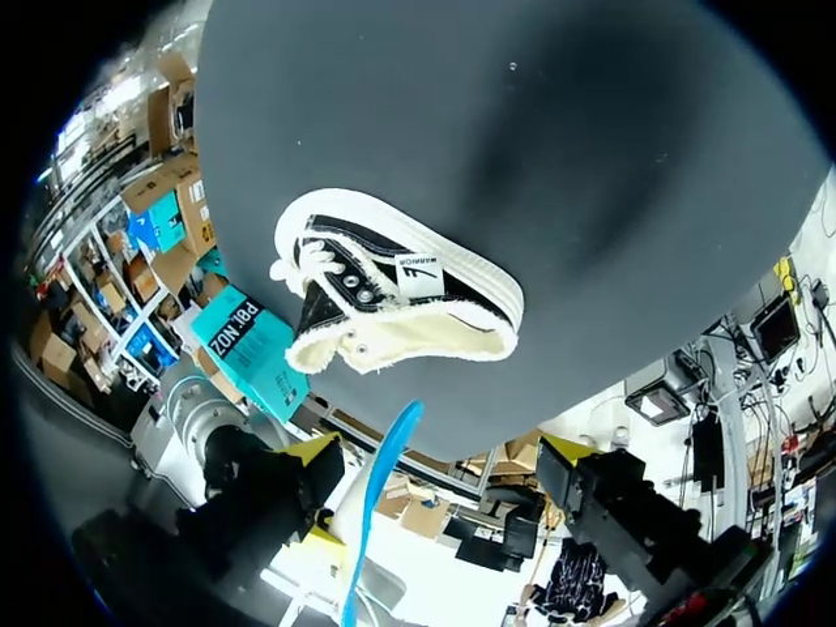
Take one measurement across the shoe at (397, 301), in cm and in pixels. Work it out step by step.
Actual span ≈ 13.5 cm
Endpoints: (397, 210), (397, 362)
Apparent span = 362 − 210 = 152 px
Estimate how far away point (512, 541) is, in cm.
196.9
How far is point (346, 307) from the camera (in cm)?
17.9
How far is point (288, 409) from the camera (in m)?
0.66
